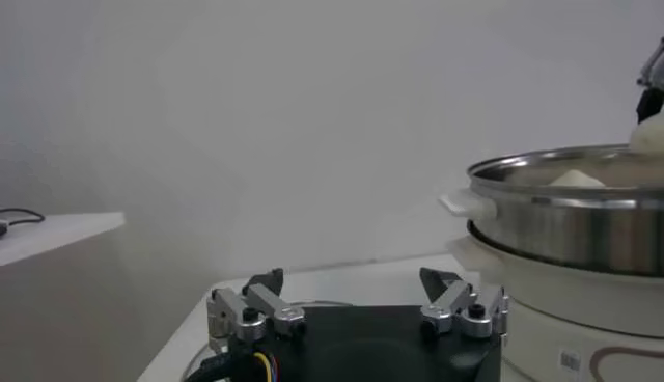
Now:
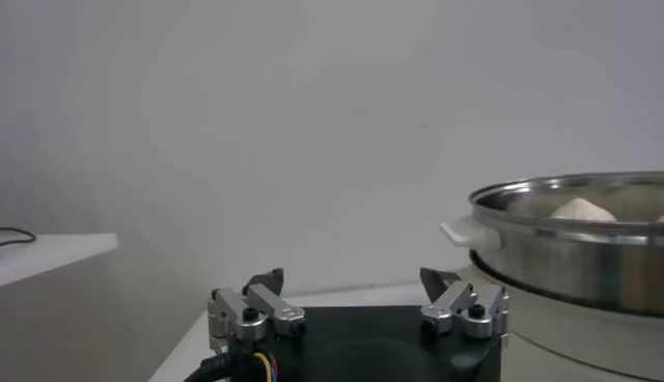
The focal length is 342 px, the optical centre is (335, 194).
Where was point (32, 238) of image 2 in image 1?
[41, 218]
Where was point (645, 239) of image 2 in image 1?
[634, 202]
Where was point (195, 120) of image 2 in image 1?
[193, 100]
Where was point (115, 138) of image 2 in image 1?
[114, 119]
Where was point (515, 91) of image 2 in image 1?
[512, 66]
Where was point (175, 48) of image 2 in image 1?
[171, 26]
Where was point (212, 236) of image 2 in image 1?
[214, 215]
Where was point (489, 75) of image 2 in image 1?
[487, 49]
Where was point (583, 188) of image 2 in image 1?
[578, 160]
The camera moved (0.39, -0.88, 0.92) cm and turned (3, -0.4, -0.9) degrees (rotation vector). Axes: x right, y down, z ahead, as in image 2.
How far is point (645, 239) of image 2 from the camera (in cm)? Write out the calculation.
In image 1: (634, 202)
Lens distortion: small
Corrected for the turn = (634, 202) rotated by (-3, 0.4, 0.9) degrees = (639, 225)
Parallax in y = 225 − 239 = -14 px
Pixels from centre = 225 − 194 = 31 px
Depth = (focal length × move down − pixels from centre × move ahead) / parallax = (342 × (-0.88) − 31 × 0.92) / (-14) = (-300.96 − 28.52) / (-14) = -329.48 / (-14) = 23.5 cm
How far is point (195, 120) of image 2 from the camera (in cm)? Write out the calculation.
In image 1: (193, 100)
Lens distortion: small
Corrected for the turn = (193, 100) rotated by (-3, 0.4, 0.9) degrees = (199, 117)
Parallax in x = 199 − 195 = 4 px, too small to triangulate
Depth ≈ 66.6 cm
